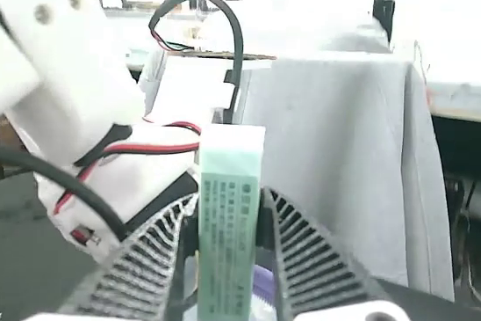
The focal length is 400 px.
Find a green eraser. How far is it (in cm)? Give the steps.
Location: (229, 226)
Opposite edges: (198, 223), (256, 227)
Apparent size = sqrt((256 - 198)^2 + (227 - 223)^2) = 58 px
Physical size: about 1.8 cm
Depth = focal length * physical size / apparent size = 400 * 1.8 / 58 = 12.4 cm
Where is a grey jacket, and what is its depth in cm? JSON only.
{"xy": [346, 164], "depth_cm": 60.0}
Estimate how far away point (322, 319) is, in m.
0.08
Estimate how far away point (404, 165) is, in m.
0.59
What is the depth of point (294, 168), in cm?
62.2
